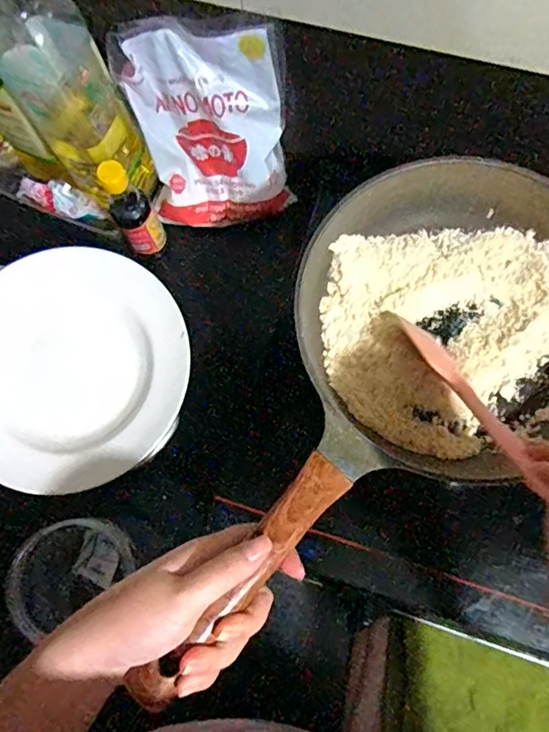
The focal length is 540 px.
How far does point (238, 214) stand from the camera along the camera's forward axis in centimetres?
59.0

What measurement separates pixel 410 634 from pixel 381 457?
0.211 metres

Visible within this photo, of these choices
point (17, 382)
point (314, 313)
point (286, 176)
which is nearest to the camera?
point (314, 313)

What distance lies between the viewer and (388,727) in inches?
18.20

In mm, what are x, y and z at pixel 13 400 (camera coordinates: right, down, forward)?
(-227, 30, 466)

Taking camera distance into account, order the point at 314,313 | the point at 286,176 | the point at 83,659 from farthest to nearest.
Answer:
the point at 286,176
the point at 314,313
the point at 83,659

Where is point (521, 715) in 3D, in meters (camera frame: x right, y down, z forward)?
(0.212, 0.299, 0.450)

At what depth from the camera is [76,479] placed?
437 millimetres

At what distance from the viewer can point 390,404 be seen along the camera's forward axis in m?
0.414

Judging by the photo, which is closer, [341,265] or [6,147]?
[341,265]

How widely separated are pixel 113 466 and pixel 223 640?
7.43 inches

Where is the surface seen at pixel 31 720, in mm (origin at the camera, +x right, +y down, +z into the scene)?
(-135, 197, 290)

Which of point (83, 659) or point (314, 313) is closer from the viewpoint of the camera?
point (83, 659)

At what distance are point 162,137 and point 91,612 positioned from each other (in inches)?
17.31

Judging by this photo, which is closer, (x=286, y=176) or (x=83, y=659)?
(x=83, y=659)

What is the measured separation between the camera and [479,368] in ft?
1.364

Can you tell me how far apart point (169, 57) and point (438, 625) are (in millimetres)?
546

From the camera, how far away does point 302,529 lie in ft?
1.084

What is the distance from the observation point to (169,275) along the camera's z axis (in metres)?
0.639

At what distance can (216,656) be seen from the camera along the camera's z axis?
0.299 metres

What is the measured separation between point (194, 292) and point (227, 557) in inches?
16.11

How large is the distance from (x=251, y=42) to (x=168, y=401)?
301 mm

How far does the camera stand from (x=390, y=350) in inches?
16.50
